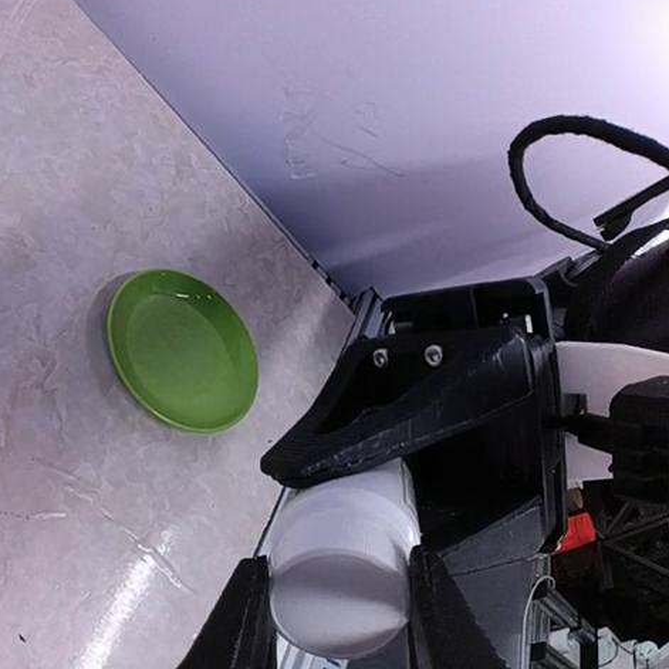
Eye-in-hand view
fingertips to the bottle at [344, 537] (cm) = 1.5
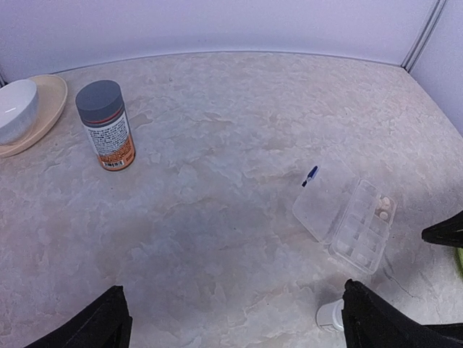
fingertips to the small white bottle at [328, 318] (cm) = 17.7
